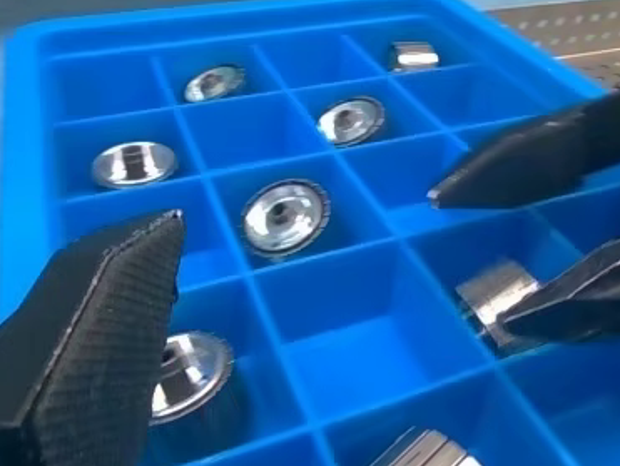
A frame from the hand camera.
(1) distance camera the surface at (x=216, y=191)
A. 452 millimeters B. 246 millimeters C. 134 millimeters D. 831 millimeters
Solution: B
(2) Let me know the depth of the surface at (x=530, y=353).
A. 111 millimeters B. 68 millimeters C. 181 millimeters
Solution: C
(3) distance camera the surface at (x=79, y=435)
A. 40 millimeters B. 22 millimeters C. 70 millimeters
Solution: C
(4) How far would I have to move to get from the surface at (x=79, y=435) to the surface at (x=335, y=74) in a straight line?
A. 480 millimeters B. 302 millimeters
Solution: B
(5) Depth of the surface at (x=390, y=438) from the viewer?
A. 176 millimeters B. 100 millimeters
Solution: A
